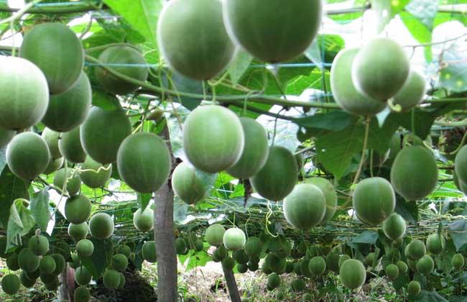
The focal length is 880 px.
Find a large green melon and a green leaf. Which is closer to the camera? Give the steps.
Large green melon: at (54, 55), depth ≈ 100.9 cm
Green leaf: at (41, 208), depth ≈ 141.3 cm
Compare the depths: 100.9 < 141.3
Answer: large green melon
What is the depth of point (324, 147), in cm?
135.5
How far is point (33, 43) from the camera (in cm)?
102.2
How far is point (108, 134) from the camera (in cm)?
116.4
